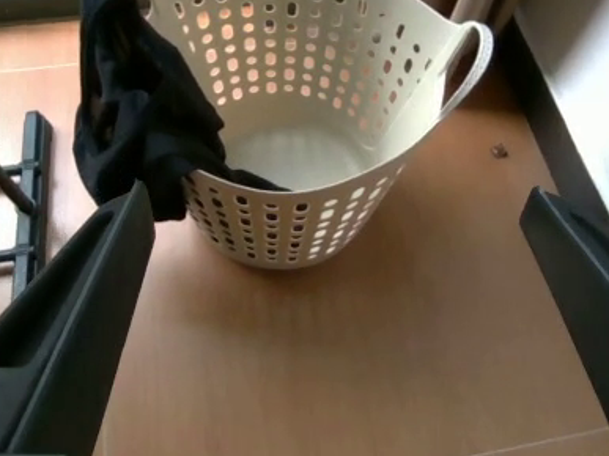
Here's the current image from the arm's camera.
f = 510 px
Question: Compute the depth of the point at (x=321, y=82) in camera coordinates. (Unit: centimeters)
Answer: 94.7

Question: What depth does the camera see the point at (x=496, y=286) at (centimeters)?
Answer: 87.6

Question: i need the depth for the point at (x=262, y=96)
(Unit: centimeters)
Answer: 96.4

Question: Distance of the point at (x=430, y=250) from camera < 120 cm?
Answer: Yes

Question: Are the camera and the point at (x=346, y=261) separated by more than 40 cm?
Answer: Yes

